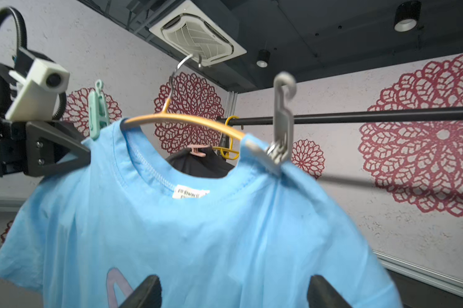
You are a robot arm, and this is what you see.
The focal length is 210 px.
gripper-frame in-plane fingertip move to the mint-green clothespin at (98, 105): left 17.5 cm, up 3.8 cm
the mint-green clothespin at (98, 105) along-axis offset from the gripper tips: 20.4 cm
